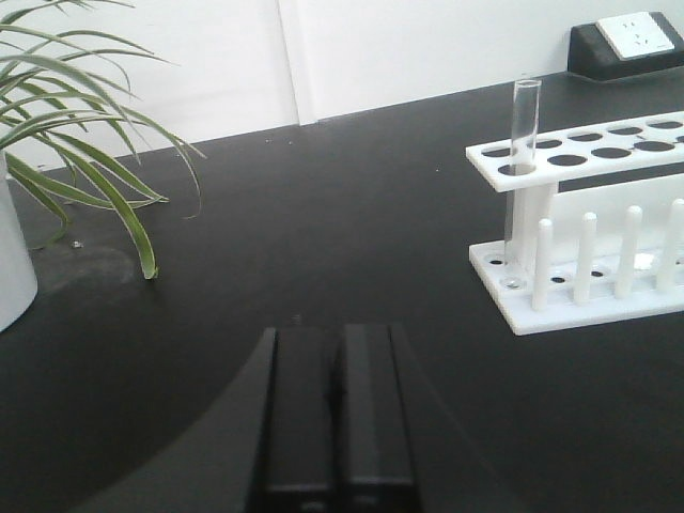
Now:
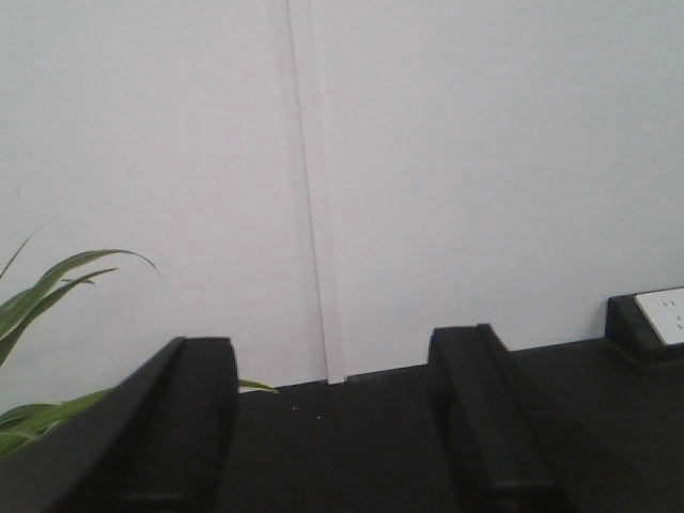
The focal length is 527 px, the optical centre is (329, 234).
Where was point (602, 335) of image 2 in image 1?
[565, 67]
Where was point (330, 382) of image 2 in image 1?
[301, 124]
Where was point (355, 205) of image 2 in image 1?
out of view
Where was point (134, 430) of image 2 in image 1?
on the gripper
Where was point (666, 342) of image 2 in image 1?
[623, 57]
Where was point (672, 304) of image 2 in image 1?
[632, 24]
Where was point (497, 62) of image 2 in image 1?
out of view
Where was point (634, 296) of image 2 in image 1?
[596, 22]
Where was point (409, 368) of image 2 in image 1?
[378, 110]
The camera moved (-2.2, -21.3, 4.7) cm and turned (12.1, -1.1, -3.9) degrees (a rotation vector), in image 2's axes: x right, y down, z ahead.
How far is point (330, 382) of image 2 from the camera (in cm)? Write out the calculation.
Match in image 1: (301, 124)
Lens distortion: small
Corrected for the turn = (301, 124) rotated by (-12.1, 1.1, 3.9) degrees = (315, 236)
Parallax in y = 236 − 382 = -146 px
Pixels from centre = 236 − 234 = 2 px
Depth = (focal length × move down − pixels from centre × move ahead) ÷ parallax = (527 × (-21.3) − 2 × 4.7) ÷ (-146) = (-11225.1 − 9.4) ÷ (-146) = -11234.5 ÷ (-146) = 76.9 cm
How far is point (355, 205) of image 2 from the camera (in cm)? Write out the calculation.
Match in image 1: out of view, so can't triangulate
Depth ≈ 71.7 cm
